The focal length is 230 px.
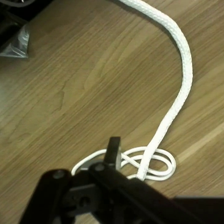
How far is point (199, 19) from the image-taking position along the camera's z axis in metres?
0.30

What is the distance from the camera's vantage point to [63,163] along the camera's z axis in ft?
1.18

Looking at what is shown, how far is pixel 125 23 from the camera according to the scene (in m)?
0.31

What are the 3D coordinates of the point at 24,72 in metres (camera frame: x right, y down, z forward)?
(-0.121, -0.055, 0.338)

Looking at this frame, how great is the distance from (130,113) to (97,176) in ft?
0.76

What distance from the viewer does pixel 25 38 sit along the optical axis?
32.9cm

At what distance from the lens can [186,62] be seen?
306 millimetres

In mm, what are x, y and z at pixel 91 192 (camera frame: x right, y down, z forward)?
(-10, 40, 114)

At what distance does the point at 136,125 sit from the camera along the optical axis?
13.31 inches

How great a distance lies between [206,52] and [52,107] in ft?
0.77

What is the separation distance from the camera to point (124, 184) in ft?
0.31

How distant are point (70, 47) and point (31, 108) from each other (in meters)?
0.10

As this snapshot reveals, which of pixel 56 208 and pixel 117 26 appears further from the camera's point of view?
pixel 117 26

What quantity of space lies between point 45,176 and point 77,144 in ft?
0.80

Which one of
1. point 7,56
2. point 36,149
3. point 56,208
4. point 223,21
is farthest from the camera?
point 36,149

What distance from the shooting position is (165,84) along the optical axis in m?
0.32

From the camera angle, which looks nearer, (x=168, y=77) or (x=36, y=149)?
(x=168, y=77)

